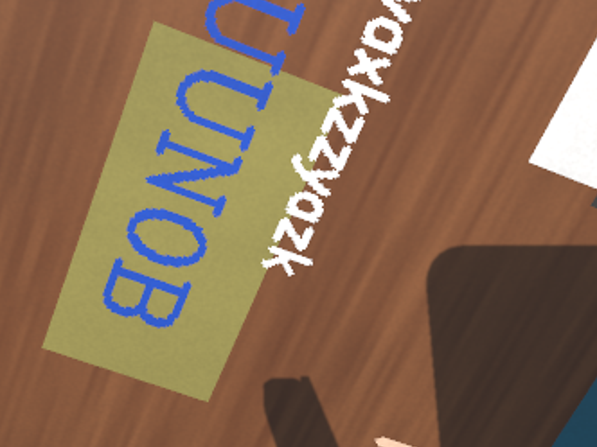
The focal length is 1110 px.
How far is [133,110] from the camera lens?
0.556 feet

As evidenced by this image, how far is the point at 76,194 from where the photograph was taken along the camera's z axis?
0.177 metres

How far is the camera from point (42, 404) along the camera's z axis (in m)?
0.198

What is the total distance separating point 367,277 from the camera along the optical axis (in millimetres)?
182

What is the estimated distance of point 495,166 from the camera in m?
0.171

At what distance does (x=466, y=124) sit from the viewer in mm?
168

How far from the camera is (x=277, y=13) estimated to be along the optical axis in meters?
0.161

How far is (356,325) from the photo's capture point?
18.7 centimetres

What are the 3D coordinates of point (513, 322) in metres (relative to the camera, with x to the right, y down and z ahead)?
(0.036, 0.017, 0.185)

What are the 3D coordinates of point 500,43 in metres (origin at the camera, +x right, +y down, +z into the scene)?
(0.030, -0.026, 0.161)

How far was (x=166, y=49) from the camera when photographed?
164mm
